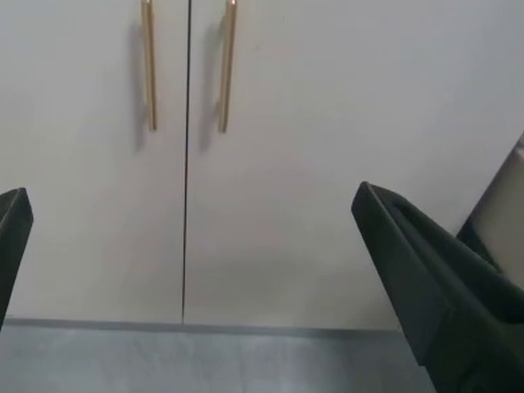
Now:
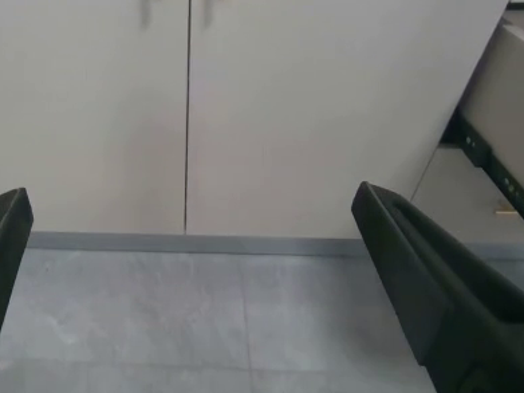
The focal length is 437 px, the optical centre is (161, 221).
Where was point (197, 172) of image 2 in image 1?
[194, 273]
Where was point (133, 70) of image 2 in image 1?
[125, 188]
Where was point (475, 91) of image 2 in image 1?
[485, 208]
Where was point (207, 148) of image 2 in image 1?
[204, 253]
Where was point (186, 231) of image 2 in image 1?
[184, 320]
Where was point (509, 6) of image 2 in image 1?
[523, 134]
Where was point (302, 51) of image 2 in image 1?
[304, 174]
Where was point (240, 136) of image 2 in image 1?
[239, 244]
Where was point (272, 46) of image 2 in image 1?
[273, 169]
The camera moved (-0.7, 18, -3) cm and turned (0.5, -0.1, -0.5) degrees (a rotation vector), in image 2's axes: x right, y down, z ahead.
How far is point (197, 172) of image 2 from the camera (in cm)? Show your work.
In image 1: (194, 273)
Lens distortion: small
With the camera's turn undone = (194, 273) rotated by (-0.5, 0.1, 0.5) degrees = (194, 277)
Disparity in y = 277 − 172 = 105 px
Pixels from centre = 277 − 221 = 56 px
Depth = (focal length × move down − pixels from centre × move ahead) / disparity = (437 × 18 − 56 × (-3)) / 105 = (7866 − (-168)) / 105 = 8034 / 105 = 76.5 cm
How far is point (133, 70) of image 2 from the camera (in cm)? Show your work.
In image 1: (125, 188)
Lens distortion: small
With the camera's turn undone = (125, 188) rotated by (-0.5, 0.1, 0.5) degrees = (126, 192)
Disparity in y = 192 − 70 = 122 px
Pixels from centre = 192 − 221 = -29 px
Depth = (focal length × move down − pixels from centre × move ahead) / disparity = (437 × 18 − (-29) × (-3)) / 122 = (7866 − 87) / 122 = 7779 / 122 = 63.8 cm
